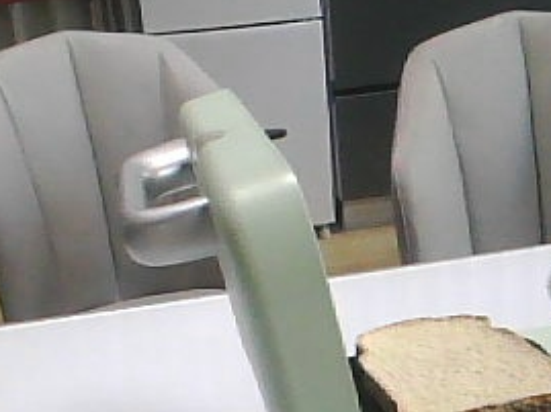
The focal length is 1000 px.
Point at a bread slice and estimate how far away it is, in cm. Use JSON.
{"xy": [453, 376], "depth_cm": 58.8}
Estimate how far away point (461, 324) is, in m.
0.651
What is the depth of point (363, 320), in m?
0.856
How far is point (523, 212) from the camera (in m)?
1.474
